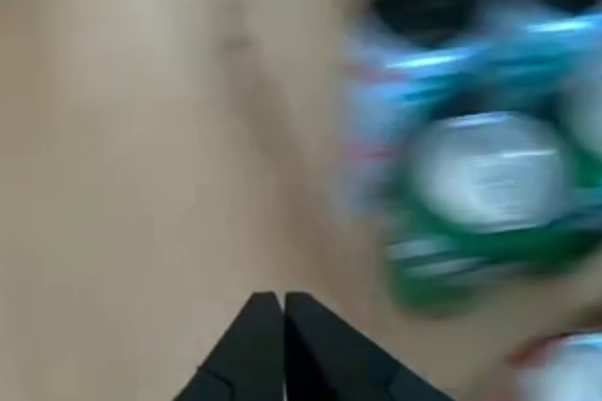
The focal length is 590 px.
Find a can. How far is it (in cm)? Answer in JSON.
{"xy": [416, 46], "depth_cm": 23.1}
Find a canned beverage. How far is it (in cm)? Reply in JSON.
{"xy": [482, 185], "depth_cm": 23.8}
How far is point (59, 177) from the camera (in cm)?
45.6
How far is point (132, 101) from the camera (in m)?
0.480
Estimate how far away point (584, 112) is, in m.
0.247
